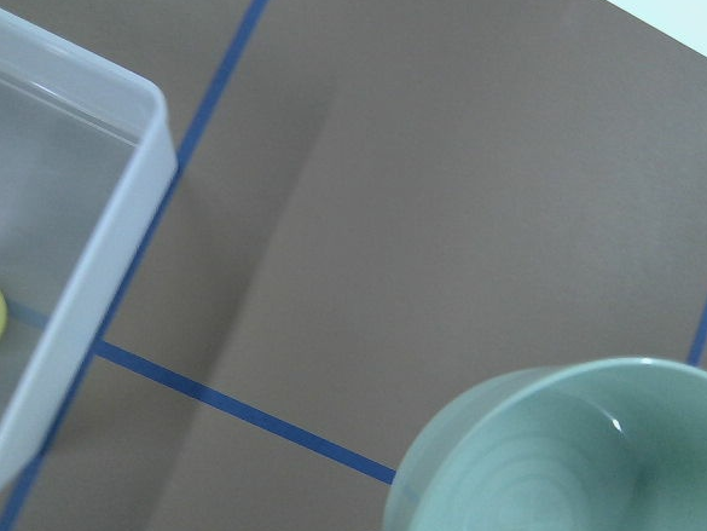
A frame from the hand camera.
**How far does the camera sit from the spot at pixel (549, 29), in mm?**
434 millimetres

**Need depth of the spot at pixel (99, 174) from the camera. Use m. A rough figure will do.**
0.37 metres

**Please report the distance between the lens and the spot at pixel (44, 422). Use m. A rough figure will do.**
0.34 metres

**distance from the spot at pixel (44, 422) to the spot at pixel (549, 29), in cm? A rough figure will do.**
45 centimetres

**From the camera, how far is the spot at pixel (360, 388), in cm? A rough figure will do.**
39 centimetres

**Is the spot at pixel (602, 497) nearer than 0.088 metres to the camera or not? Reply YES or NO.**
NO

